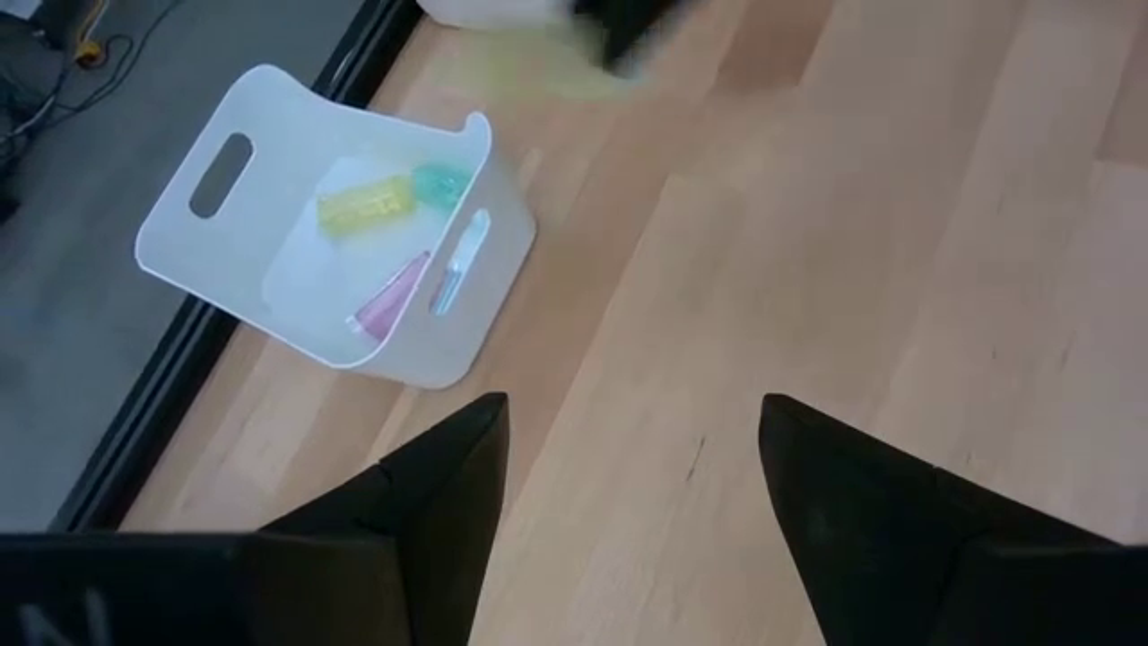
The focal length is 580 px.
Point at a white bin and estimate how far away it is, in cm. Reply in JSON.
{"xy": [253, 259], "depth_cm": 36.4}
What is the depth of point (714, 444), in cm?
27.6
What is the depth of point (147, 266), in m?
0.31
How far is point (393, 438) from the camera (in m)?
0.33
